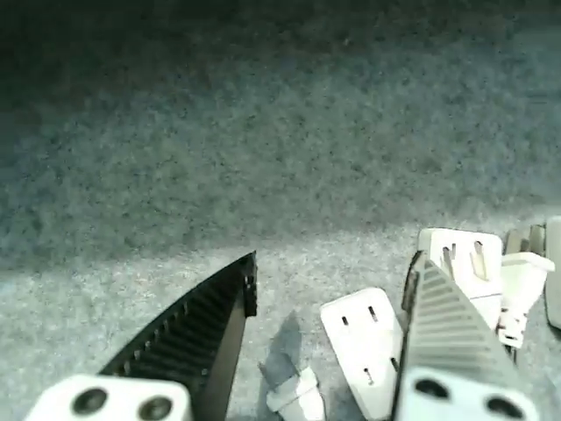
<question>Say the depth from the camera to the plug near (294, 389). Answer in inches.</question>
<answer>Around 6.9 inches</answer>
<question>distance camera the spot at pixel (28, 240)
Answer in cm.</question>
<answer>Around 18.2 centimetres</answer>
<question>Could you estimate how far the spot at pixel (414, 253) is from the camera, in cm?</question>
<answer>Around 17.5 centimetres</answer>
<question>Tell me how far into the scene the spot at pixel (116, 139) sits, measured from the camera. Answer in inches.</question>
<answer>Around 7.2 inches</answer>
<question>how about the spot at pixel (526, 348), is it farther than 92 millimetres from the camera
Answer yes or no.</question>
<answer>Yes</answer>
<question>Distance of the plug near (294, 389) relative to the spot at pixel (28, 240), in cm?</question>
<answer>Around 13.8 centimetres</answer>
